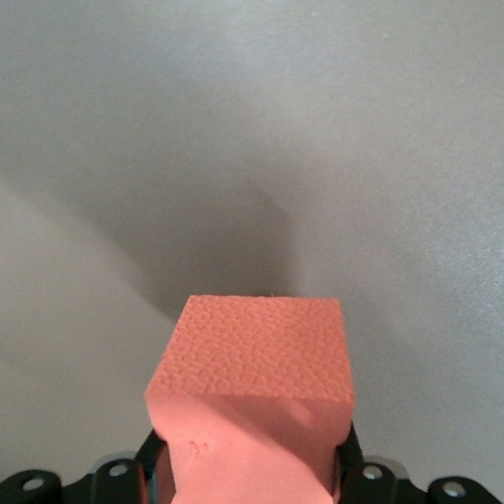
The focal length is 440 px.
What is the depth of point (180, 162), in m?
0.207
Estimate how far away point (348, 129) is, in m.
0.194
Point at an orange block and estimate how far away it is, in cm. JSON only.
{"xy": [252, 399], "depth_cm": 12.3}
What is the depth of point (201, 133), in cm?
20.1
